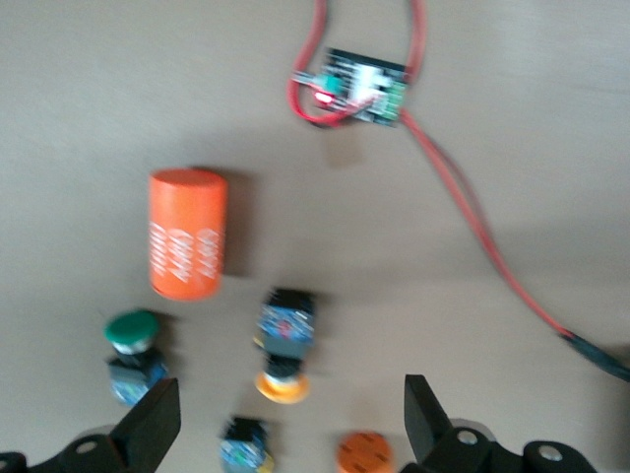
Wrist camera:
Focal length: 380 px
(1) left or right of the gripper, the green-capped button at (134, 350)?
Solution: left
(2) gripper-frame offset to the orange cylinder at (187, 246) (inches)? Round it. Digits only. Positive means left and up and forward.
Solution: (+3, +2, +3)
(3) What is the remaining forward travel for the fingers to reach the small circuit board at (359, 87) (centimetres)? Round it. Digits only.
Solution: 7
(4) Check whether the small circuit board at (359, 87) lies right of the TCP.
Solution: Yes
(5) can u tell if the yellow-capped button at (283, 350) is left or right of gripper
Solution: left
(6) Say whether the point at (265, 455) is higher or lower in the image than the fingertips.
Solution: Lower
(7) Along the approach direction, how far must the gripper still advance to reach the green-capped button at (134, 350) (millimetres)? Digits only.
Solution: 133
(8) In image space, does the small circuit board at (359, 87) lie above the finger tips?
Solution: Yes
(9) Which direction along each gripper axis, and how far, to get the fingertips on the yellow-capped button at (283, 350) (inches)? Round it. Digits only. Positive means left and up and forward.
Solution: (+1, -1, +4)
